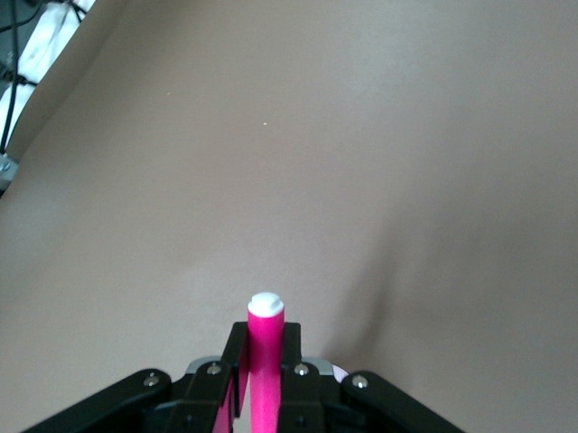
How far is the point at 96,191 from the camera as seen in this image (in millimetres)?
424

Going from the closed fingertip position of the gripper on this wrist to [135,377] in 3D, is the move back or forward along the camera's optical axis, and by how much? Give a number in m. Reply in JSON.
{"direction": "back", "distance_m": 0.053}

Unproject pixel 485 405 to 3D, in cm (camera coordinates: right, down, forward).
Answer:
(18.5, 17.9, 32.9)

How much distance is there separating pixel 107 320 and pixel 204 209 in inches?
6.55

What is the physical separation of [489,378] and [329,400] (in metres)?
0.303

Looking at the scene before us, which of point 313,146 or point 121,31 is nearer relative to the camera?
point 313,146

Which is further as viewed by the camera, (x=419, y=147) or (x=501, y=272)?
(x=419, y=147)

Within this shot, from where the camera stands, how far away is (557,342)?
0.332m

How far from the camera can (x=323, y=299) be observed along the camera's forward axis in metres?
0.367

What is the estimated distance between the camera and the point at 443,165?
377 mm

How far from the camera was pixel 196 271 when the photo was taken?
39.0cm

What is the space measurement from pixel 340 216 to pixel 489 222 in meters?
0.153

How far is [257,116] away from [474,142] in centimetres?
24.5

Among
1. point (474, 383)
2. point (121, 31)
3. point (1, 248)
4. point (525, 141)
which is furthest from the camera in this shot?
point (121, 31)

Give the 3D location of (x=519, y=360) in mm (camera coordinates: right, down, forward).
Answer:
(220, 137, 333)

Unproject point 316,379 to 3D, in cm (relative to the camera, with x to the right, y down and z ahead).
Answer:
(0.8, 5.3, 11.4)

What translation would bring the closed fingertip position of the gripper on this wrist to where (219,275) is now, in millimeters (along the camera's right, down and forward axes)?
(-69, 4, 222)

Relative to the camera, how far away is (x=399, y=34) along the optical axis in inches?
16.19

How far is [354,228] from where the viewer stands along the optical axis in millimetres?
377

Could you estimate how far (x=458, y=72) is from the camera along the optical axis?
0.394 metres

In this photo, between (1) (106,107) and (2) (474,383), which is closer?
(2) (474,383)

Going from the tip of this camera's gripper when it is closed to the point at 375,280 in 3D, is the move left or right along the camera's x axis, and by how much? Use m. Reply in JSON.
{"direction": "right", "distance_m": 0.098}

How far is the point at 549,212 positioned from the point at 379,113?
204mm

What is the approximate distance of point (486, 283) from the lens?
34.9 centimetres

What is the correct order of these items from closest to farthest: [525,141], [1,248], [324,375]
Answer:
[324,375] < [525,141] < [1,248]

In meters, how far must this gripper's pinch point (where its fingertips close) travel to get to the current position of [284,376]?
0.049

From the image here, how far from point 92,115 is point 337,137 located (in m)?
0.313
